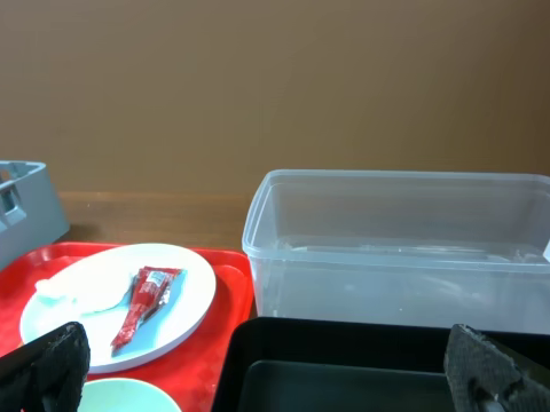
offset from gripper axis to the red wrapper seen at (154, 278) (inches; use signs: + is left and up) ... [5, -7]
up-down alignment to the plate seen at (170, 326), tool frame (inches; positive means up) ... -7
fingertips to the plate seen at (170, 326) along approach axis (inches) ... 8
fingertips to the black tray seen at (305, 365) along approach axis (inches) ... 6
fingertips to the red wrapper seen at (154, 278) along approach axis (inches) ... 10
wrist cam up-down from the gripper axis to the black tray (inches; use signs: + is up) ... -7
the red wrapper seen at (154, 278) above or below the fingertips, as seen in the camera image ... above
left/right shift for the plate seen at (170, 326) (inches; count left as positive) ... 4
